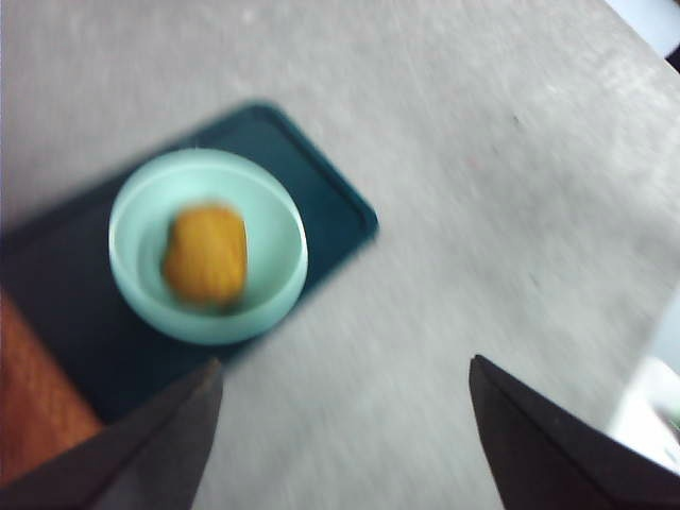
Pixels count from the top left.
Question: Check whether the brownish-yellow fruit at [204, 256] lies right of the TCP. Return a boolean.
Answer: false

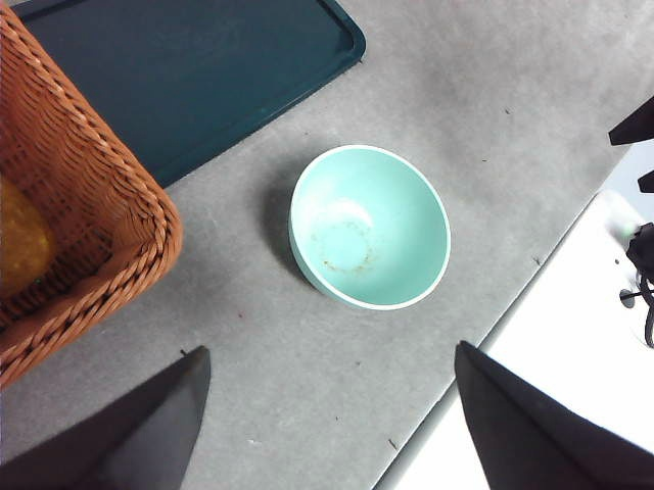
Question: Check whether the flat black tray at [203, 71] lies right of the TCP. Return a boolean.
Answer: false

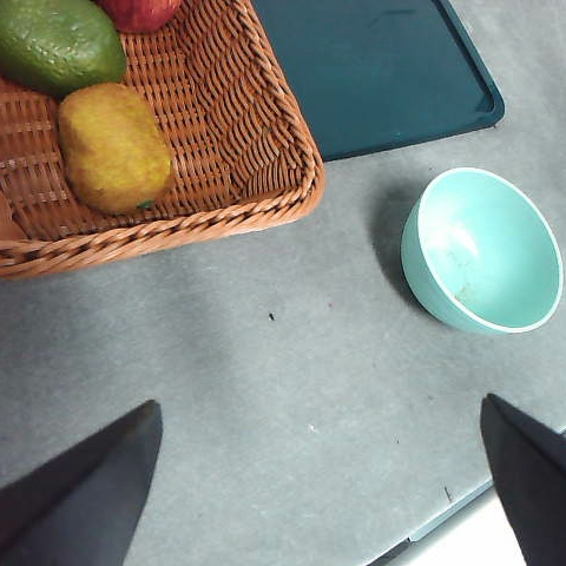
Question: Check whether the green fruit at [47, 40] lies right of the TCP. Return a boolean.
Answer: false

